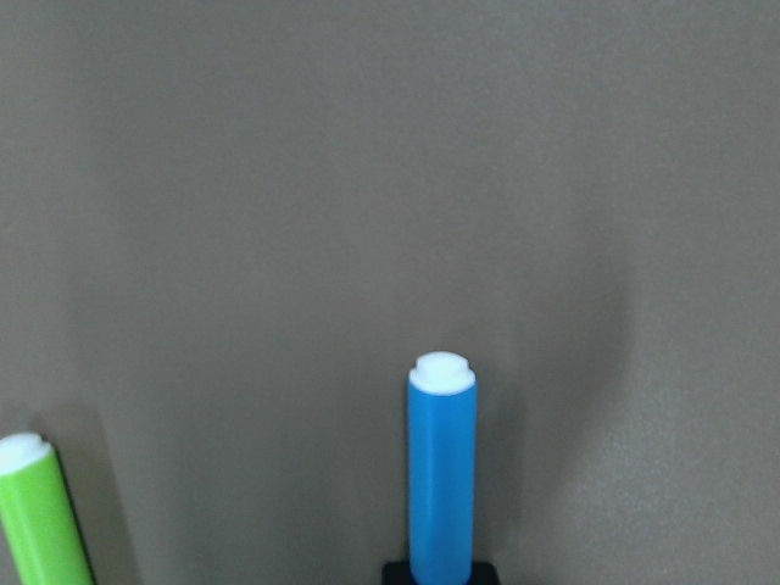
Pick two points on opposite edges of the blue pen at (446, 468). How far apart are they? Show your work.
True span ≈ 1.5 cm
Edges: (410, 468), (473, 468)
Apparent span = 473 − 410 = 63 px
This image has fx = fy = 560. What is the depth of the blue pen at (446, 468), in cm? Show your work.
Distance from the camera = focal length × true span ÷ apparent span = 560 × 1.5 ÷ 63 = 13.3 cm
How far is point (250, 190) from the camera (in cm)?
12.9
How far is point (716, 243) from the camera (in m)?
0.124
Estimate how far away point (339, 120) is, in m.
0.124
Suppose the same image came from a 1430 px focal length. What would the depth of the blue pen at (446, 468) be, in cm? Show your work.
Distance from the camera = focal length × true span ÷ apparent span = 1430 × 1.5 ÷ 63 = 34.0 cm
